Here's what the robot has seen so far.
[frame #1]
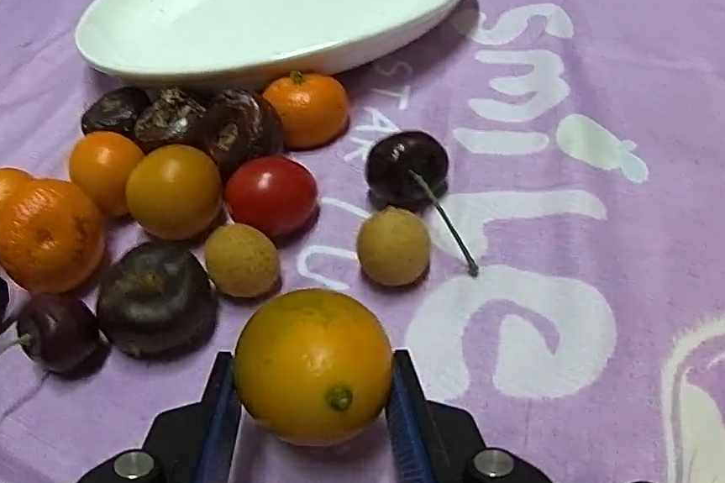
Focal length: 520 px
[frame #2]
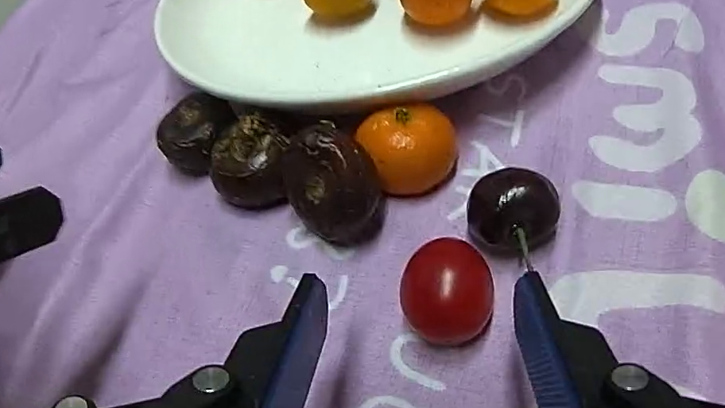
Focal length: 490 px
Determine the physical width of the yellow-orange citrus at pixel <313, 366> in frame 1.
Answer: 34 mm
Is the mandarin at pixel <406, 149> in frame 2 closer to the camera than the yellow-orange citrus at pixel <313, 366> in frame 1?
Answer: No
